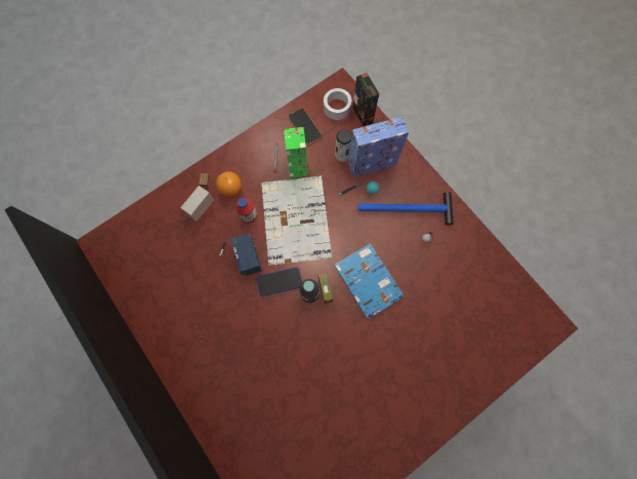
Q1. Along the viewing direction, how far away is the surface at (227, 89)?
A1. 2.36 m

Q2. Please tell me the depth of the box at pixel (377, 146) as seen from the camera.
A2. 1.33 m

Q3. From this vantage point, how far off is the bottle at pixel (246, 210)?
A3. 1.37 m

Q4. What's the camera's distance to the surface at (136, 354)?
A4. 1.28 m

Q5. Looking at this photo, what's the depth of the block at pixel (197, 203)?
A5. 1.40 m

Q6. Camera distance of the hammer at pixel (415, 207)?
A6. 1.45 m

Q7. If you measured from the camera, how much farther would the surface at (187, 142) be than the surface at (258, 288)?
A7. 0.88 m

